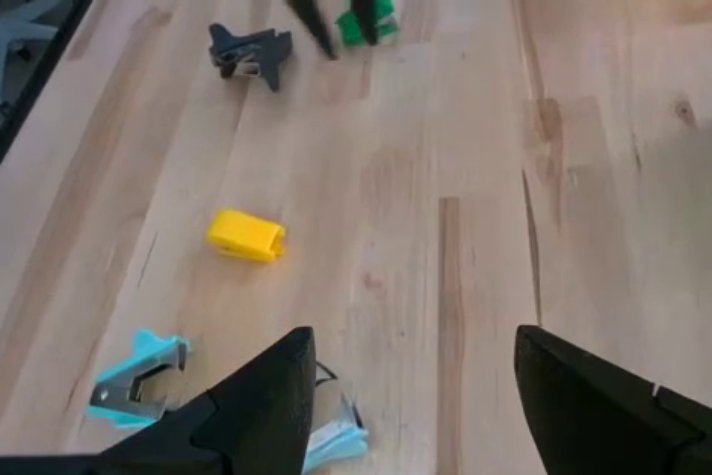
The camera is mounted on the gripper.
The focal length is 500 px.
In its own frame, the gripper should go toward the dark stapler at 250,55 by 0.098 m to the left and 0.075 m up.
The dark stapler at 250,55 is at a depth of 0.333 m.
